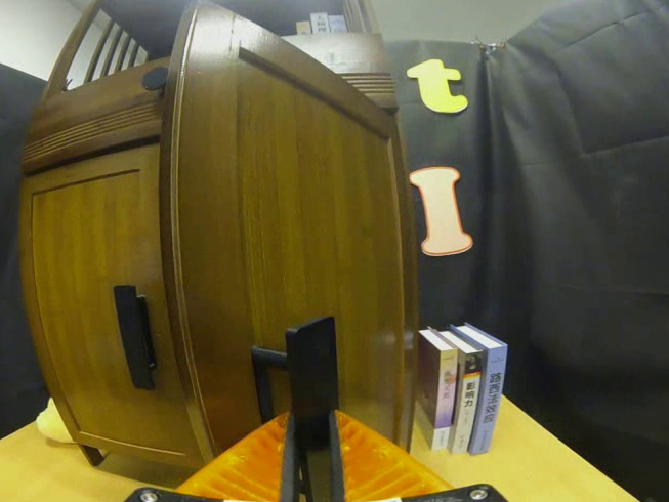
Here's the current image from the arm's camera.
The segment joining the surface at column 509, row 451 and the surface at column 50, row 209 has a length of 873 mm.
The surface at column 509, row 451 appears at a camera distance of 433 mm.
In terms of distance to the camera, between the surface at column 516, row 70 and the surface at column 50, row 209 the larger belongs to the surface at column 516, row 70.
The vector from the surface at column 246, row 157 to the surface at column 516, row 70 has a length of 1176 mm.
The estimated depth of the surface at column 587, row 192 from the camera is 628 mm.
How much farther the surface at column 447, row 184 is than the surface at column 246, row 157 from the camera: 895 mm.
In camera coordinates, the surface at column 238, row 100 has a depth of 158 mm.
